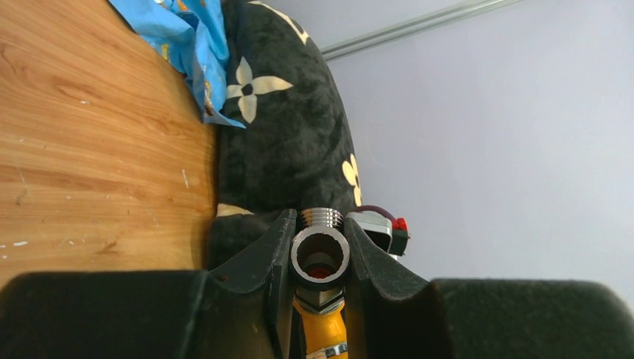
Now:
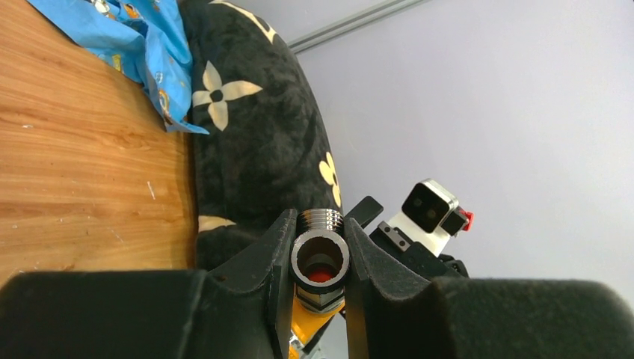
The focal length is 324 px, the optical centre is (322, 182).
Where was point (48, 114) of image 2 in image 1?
[103, 93]
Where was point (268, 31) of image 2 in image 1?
[301, 33]
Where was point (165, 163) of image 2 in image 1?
[198, 154]
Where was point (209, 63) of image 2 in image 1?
[243, 58]
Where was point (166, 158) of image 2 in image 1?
[199, 149]
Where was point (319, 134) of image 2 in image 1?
[345, 135]
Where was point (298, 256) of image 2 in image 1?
on the gripper
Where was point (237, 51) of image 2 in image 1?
[275, 52]
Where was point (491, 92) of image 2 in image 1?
[514, 114]
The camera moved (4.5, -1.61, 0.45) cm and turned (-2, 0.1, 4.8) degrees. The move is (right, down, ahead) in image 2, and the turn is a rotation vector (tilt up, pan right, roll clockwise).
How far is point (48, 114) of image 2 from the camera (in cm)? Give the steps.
In image 1: (103, 93)
Lens distortion: small
Without the rotation = (103, 93) rotated by (2, -0.1, -4.8) degrees = (93, 100)
Shift in x = 93 - 48 = 45 px
Pixels from centre = 93 - 322 = -229 px
Depth = (focal length × move right - pixels from centre × move ahead) / shift = (324 × 4.5 - (-229) × 0.45) / 45 = (1458 - (-103.05)) / 45 = 1561.05 / 45 = 34.7 cm
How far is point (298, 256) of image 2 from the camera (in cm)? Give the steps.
In image 1: it moves with the camera, so can't triangulate
Estimated depth ≈ 9.5 cm
